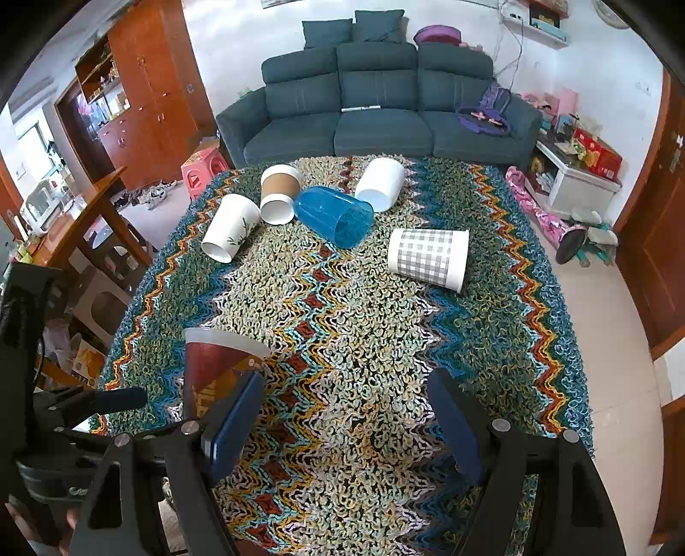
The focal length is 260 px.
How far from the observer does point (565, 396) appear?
0.661 ft

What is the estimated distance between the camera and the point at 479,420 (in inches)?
3.02

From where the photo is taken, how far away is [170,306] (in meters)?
0.318

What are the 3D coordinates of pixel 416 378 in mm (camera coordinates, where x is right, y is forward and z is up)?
(67, 241, -73)

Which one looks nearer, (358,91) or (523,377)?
(523,377)

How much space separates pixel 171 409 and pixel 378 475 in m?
0.235

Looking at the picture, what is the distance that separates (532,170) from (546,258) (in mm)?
1707

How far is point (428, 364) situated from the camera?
9.78 inches

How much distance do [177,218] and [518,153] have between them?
240.1cm

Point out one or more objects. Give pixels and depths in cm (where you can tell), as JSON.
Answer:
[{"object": "cloth", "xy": [364, 342], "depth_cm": 26.7}, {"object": "dark sofa", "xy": [377, 111], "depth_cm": 146.0}, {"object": "wooden door", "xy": [659, 240]}]

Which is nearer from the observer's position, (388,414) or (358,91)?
(388,414)

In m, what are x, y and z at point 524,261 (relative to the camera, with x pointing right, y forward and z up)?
(0.251, 0.310, 0.057)

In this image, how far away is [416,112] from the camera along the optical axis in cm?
145.2

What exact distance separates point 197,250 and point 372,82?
1.807m

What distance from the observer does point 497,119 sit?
1.185m

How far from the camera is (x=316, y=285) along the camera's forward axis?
313 mm

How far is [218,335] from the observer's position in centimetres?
19.5

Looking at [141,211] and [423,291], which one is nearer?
[423,291]
